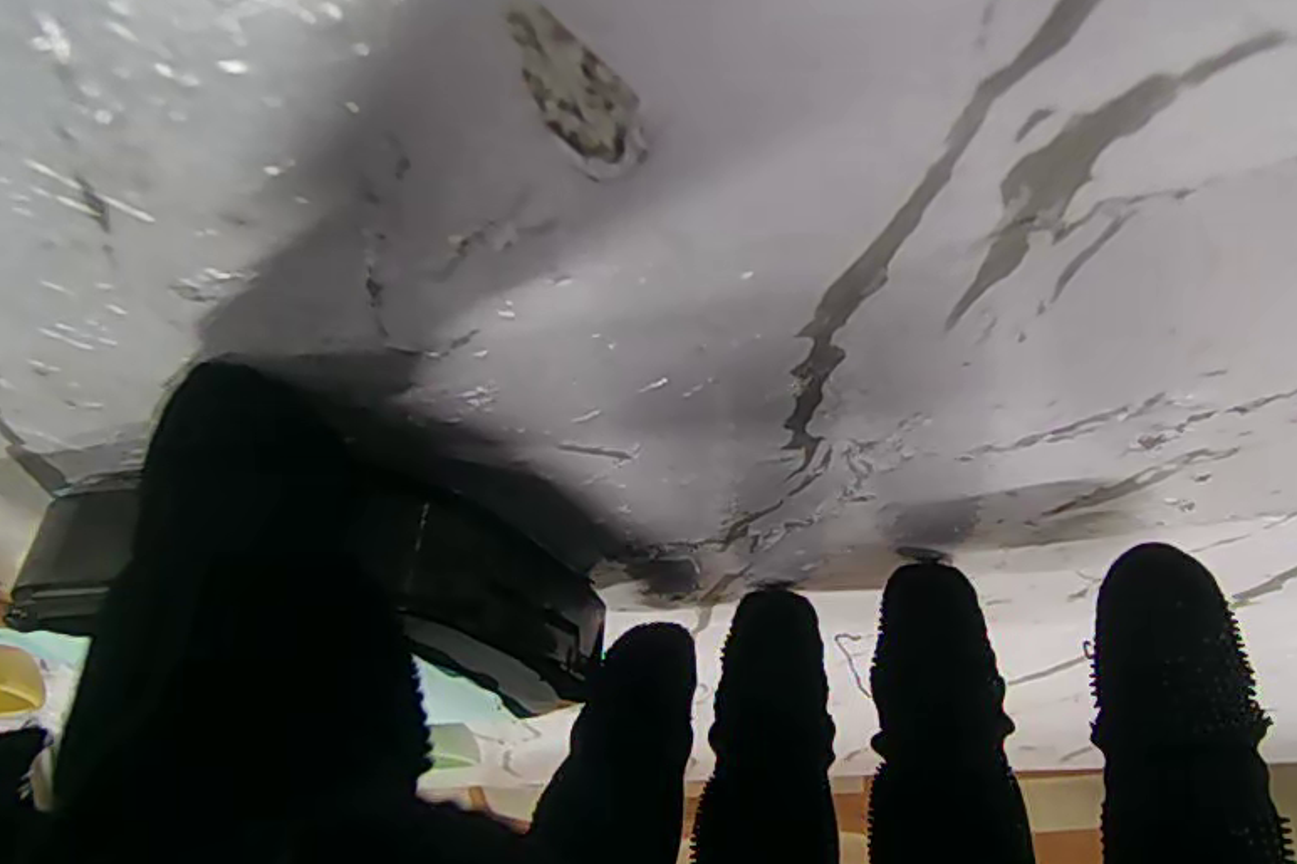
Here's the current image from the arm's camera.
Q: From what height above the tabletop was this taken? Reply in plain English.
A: The camera is at 49 millimetres.
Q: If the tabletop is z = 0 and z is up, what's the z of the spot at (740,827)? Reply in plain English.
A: Its height is 42 millimetres.
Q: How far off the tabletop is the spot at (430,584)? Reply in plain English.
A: It's 16 millimetres up.
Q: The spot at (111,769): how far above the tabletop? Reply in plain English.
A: It's 44 millimetres up.
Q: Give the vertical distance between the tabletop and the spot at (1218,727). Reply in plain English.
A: It's 30 millimetres up.
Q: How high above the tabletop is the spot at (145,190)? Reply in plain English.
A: Its height is 0 millimetres.
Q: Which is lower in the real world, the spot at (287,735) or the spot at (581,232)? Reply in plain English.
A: It's the spot at (581,232).
